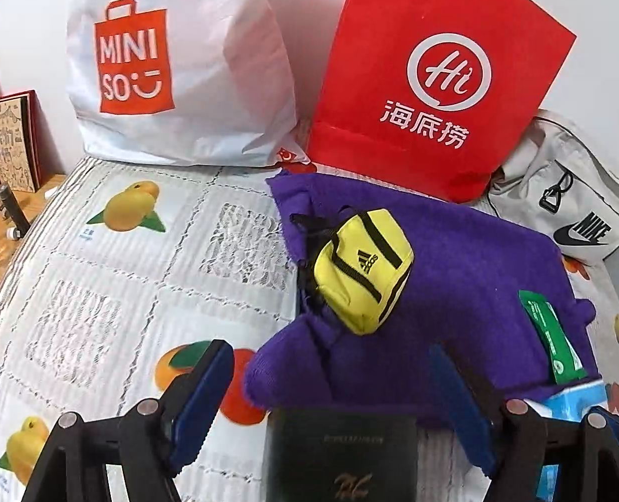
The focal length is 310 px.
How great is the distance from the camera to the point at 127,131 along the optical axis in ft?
0.776

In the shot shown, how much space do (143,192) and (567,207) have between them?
0.517 metres

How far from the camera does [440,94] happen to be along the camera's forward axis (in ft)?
0.840

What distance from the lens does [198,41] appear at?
170 millimetres

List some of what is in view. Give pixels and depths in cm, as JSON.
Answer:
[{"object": "black box", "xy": [342, 481], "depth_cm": 11.4}, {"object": "green packet", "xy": [549, 337], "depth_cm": 24.8}, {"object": "red paper bag", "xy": [437, 78], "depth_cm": 24.4}, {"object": "white Nike bag", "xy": [567, 207], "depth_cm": 30.7}, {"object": "purple knitted cloth", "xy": [467, 277], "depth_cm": 28.7}, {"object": "white Miniso bag", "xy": [177, 58], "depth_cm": 17.8}]

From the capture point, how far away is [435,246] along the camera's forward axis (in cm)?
30.2

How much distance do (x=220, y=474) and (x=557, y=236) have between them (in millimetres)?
488

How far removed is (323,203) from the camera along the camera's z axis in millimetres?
269

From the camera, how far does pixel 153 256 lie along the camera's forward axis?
234mm

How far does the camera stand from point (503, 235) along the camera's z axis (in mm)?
313

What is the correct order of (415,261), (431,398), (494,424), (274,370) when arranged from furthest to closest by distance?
(415,261)
(431,398)
(274,370)
(494,424)

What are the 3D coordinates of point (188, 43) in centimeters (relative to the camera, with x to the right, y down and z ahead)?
(-8.9, -14.8, 17.0)

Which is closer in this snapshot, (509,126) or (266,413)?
(266,413)

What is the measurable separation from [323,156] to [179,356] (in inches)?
10.31

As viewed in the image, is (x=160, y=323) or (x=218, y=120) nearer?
(x=160, y=323)

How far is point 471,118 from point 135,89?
319mm

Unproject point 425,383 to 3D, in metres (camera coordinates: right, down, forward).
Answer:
(0.089, 0.103, 0.210)

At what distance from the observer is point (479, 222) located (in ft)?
1.004
